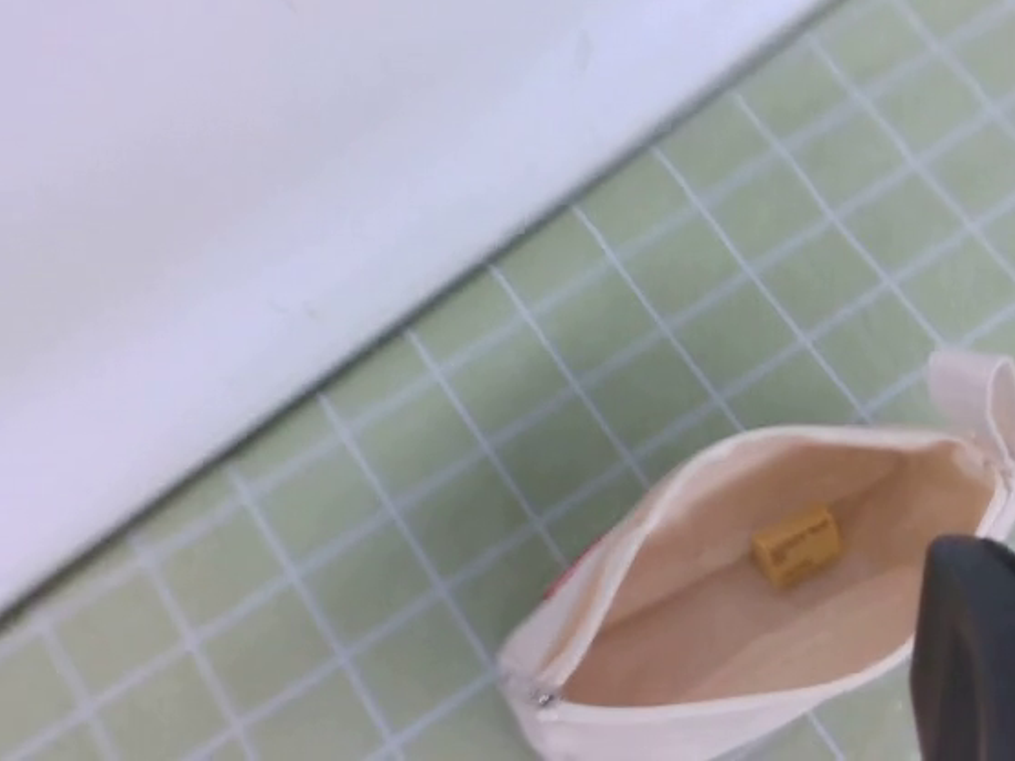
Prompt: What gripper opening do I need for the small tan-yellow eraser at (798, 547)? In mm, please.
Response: 26 mm

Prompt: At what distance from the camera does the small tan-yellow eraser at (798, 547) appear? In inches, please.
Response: 18.5 in

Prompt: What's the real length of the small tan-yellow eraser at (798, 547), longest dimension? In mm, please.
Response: 39 mm

